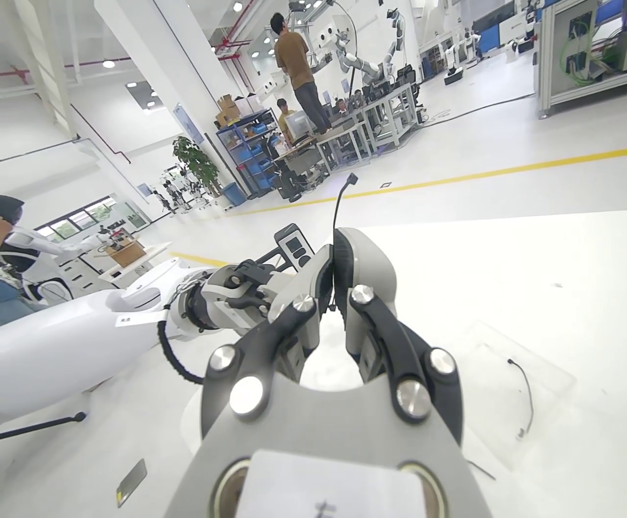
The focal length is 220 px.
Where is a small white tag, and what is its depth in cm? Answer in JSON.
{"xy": [284, 484], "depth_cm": 4.4}
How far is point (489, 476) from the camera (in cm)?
19.9
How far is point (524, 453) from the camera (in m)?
0.201
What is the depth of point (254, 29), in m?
5.723
